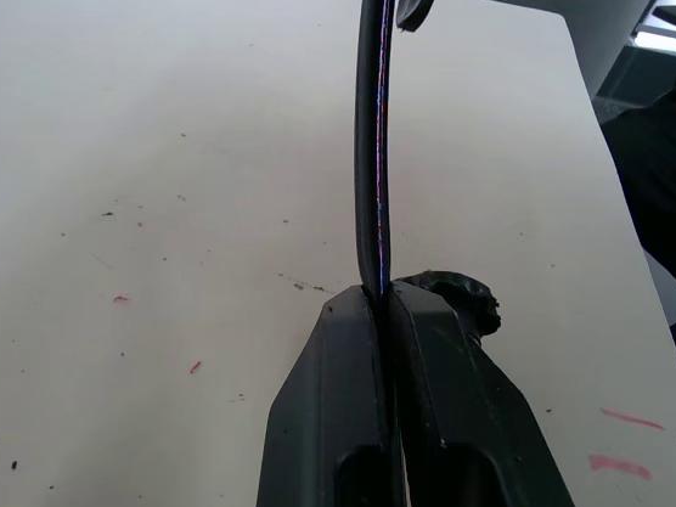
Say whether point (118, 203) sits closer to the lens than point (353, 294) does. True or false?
False
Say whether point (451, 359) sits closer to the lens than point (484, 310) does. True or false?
True
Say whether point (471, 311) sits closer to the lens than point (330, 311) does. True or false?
False
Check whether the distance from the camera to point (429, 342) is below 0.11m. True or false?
True
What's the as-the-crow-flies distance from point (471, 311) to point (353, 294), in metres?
About 0.055m
